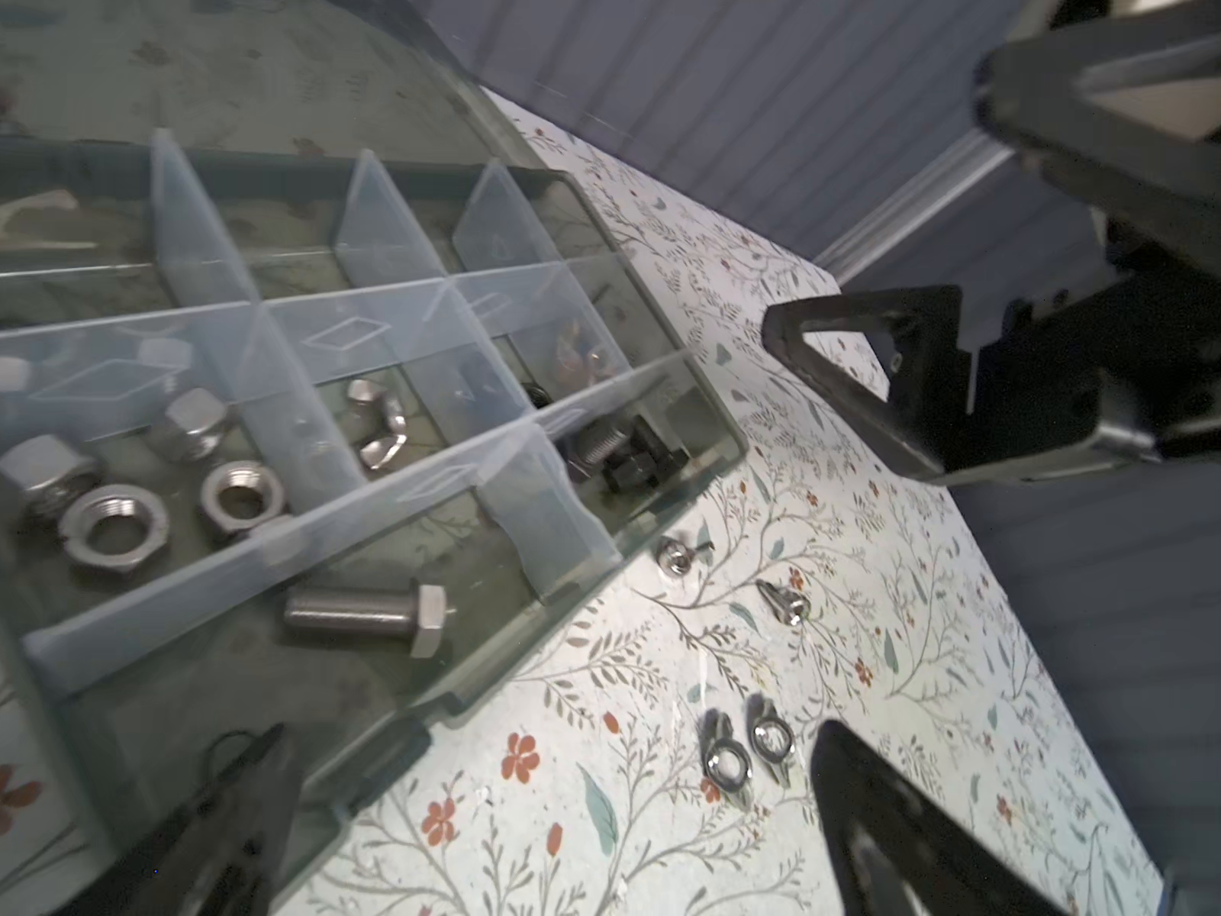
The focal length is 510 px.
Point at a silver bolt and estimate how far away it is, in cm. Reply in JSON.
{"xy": [405, 615], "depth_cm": 17.3}
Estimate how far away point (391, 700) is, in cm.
17.9
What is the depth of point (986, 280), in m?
0.637
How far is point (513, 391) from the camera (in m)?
0.198
